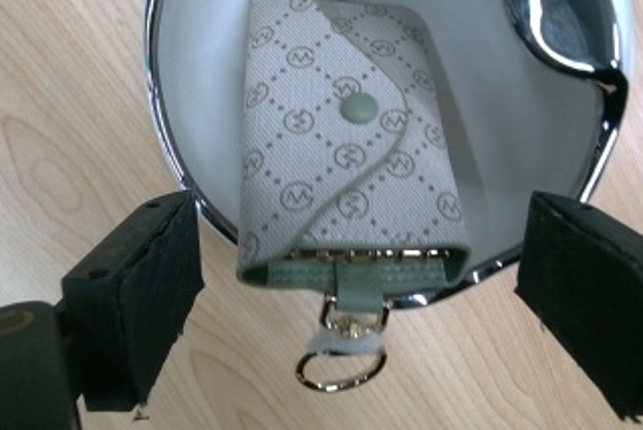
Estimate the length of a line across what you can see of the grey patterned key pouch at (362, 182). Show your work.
True size ≈ 5.9 cm
Endpoints: (242, 179), (454, 186)
Apparent size = √((454 − 242)² + (186 − 179)²) = 212 px
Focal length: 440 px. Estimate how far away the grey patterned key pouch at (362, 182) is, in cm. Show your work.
Distance from the camera = focal length × true size ÷ apparent size = 440 × 5.9 ÷ 212 = 12.2 cm
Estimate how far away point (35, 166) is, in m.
0.18
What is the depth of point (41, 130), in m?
0.18
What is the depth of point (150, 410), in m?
0.20
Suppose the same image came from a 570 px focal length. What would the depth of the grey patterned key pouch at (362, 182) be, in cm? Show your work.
Distance from the camera = focal length × true size ÷ apparent size = 570 × 5.9 ÷ 212 = 15.9 cm
